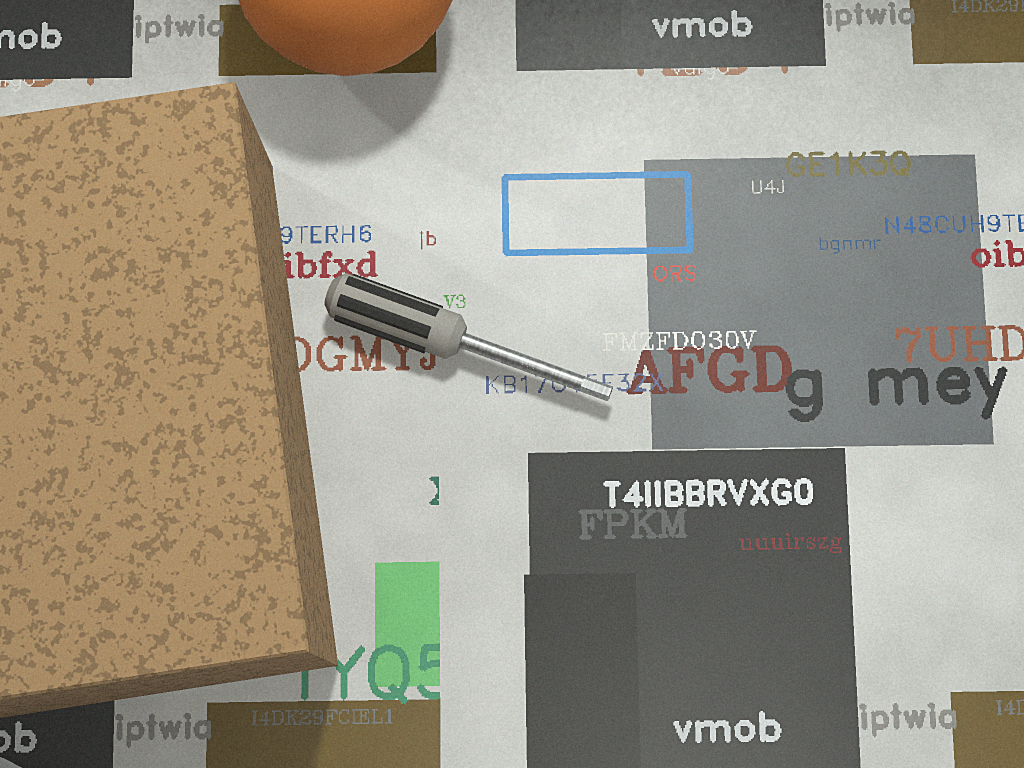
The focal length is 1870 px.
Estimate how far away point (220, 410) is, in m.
0.54
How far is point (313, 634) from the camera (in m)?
0.54
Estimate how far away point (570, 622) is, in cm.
60.5
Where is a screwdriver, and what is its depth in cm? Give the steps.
Location: (433, 329)
Edges: (327, 291), (610, 394)
Apparent size = sqrt((610 - 327)^2 + (394 - 291)^2) = 301 px
True size ≈ 9.8 cm
Depth = focal length * true size / apparent size = 1870 * 9.8 / 301 = 60.9 cm
